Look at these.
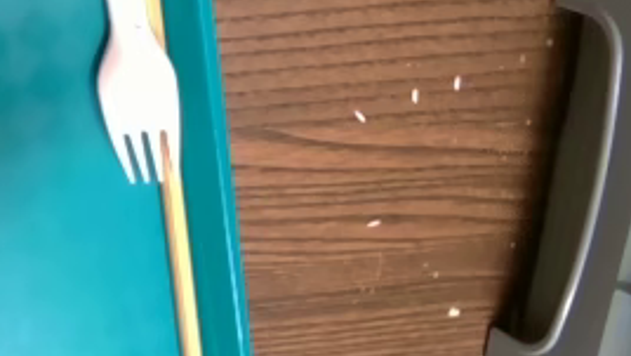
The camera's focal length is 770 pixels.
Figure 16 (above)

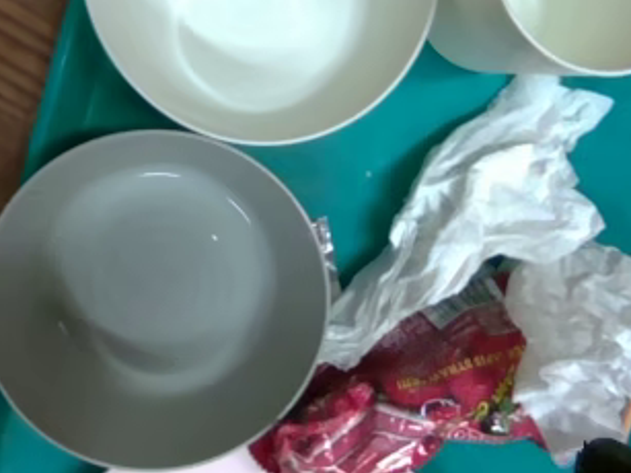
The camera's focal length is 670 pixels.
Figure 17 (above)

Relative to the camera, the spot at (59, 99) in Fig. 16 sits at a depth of 24.0 cm.
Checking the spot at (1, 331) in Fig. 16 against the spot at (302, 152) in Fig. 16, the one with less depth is the spot at (1, 331) in Fig. 16.
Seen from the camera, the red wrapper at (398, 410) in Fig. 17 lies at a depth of 24.5 cm.
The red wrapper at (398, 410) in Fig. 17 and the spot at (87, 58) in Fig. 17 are 17.4 cm apart.
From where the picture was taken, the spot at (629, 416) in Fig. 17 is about 31.9 cm away.
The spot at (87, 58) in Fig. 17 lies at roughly 24.6 cm from the camera.
